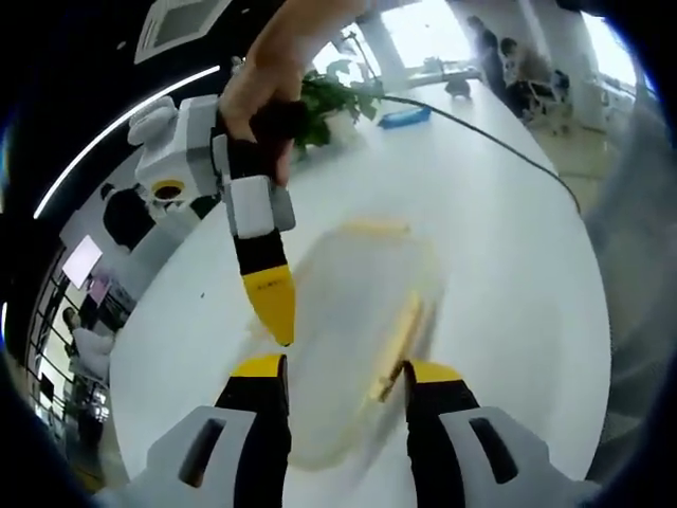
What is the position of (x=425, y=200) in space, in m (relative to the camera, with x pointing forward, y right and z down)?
(0.292, 0.113, -0.076)

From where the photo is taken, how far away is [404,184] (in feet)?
1.125

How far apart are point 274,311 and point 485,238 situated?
0.701 feet

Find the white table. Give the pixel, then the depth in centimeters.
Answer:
[497, 243], 19.3 centimeters

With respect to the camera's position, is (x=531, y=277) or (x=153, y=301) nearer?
(x=531, y=277)

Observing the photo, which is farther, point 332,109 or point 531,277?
point 332,109

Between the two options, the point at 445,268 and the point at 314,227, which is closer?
the point at 445,268

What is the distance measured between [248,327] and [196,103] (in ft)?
0.842

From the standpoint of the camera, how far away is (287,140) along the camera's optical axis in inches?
5.44

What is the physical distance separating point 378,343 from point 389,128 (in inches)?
25.80

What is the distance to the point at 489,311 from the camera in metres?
0.155

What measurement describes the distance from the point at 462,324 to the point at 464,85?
0.959 meters

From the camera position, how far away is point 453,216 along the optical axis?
0.814 feet

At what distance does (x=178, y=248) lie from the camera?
79.6 centimetres

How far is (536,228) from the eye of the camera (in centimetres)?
17.8

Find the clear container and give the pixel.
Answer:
[353,338]

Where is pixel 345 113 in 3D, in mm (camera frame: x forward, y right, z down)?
(553, 2, -405)

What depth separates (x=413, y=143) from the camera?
457mm

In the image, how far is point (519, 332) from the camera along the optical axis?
12.8 cm
